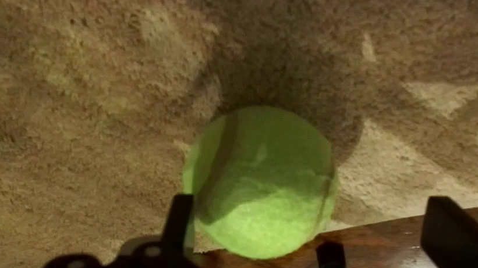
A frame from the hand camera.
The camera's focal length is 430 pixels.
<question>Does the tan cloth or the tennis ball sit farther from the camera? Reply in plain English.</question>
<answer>I'd go with the tan cloth.</answer>
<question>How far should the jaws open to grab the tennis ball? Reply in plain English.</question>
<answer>roughly 6.0 centimetres</answer>
